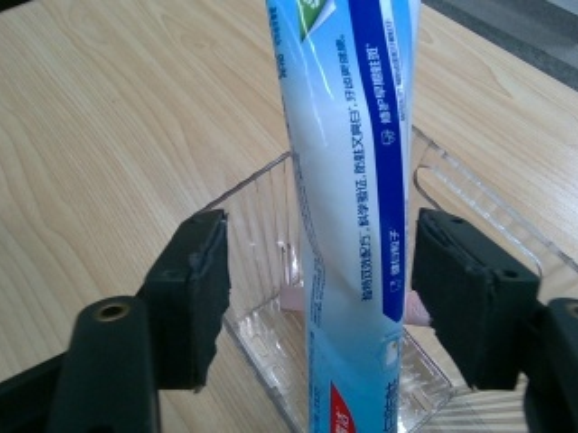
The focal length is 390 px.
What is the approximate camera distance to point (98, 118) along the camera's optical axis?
0.301 m

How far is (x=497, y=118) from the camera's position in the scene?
0.970 feet

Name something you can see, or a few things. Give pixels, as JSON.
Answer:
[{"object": "clear plastic container", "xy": [268, 217]}]

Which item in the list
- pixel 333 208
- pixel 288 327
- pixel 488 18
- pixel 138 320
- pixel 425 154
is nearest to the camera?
pixel 138 320

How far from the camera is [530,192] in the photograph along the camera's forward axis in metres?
0.261

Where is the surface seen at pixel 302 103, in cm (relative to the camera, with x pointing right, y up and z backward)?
(0.4, 3.2, -11.1)

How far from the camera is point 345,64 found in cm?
10.5

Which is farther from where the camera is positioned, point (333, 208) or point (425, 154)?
point (425, 154)

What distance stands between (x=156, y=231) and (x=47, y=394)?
19.1 cm

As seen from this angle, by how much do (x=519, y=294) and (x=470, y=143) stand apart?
0.783 ft

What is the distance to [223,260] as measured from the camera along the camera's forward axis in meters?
0.093

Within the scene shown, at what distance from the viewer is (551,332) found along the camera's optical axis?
6.6 centimetres

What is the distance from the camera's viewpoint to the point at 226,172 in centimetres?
27.2

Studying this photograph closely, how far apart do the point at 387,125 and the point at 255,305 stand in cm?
13.8

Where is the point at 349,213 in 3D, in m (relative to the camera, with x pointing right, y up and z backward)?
(0.018, 0.001, -0.117)

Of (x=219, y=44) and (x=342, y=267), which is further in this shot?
(x=219, y=44)

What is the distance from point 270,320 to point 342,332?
0.301 feet

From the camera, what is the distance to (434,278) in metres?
0.092
